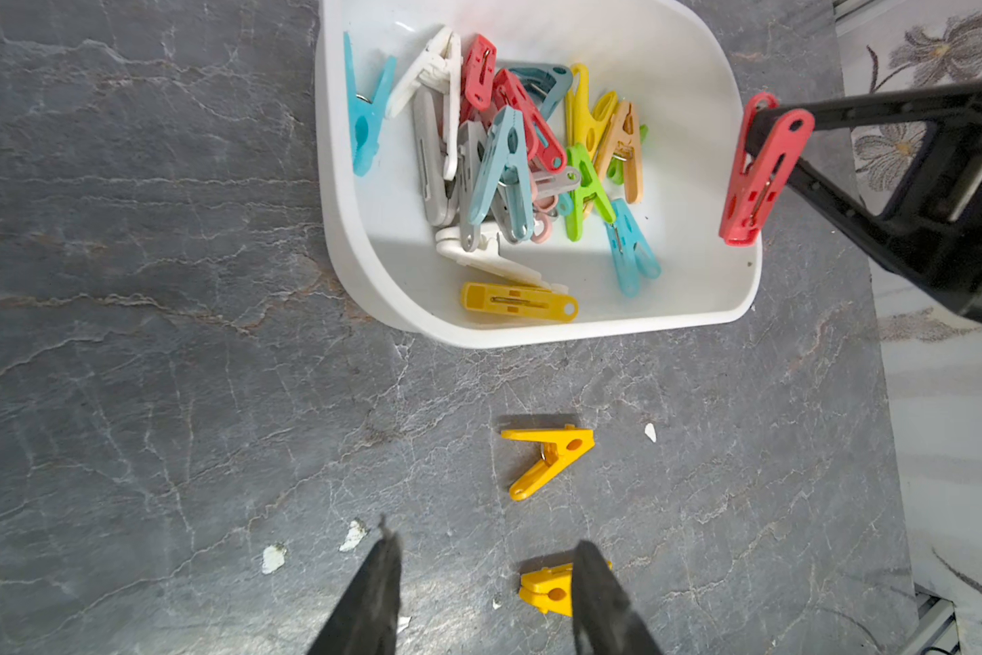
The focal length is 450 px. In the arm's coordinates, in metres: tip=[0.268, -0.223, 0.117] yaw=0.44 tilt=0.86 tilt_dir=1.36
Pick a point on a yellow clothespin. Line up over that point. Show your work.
Yellow clothespin: at (568, 442)
Going straight down, the gripper lands at: (330, 478)
Gap right in the picture ≈ 0.117 m
Gap up in the picture ≈ 0.006 m
Picture right, in the arm's axes = (cos(yaw), sin(yaw)) = (cos(0.44), sin(0.44)) = (0.905, 0.426)
Picture up, in the arm's axes = (-sin(yaw), cos(yaw)) = (-0.426, 0.905)
Move = gap right · picture right + gap up · picture up = 0.117 · (0.905, 0.426) + 0.006 · (-0.426, 0.905) = (0.103, 0.055) m
Goal = tip + move = (0.268, -0.223) + (0.103, 0.055) = (0.371, -0.168) m
Distance to move = √(0.103² + 0.055²) = 0.117 m
Lined up before moving (within 0.02 m)? 0.117 ≥ 0.02, so no
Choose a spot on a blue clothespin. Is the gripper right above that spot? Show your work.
Blue clothespin: at (364, 111)
Going straight down, the gripper lands at: (330, 478)
Gap right in the picture ≈ 0.002 m
Gap up in the picture ≈ 0.141 m
Picture right, in the arm's axes = (cos(yaw), sin(yaw)) = (cos(0.44), sin(0.44)) = (0.905, 0.426)
Picture up, in the arm's axes = (-sin(yaw), cos(yaw)) = (-0.426, 0.905)
Move = gap right · picture right + gap up · picture up = 0.002 · (0.905, 0.426) + 0.141 · (-0.426, 0.905) = (-0.058, 0.128) m
Goal = tip + move = (0.268, -0.223) + (-0.058, 0.128) = (0.210, -0.095) m
Distance to move = √((-0.058)² + 0.128²) = 0.141 m
Lined up (within 0.02 m)? 0.141 ≥ 0.02, so no
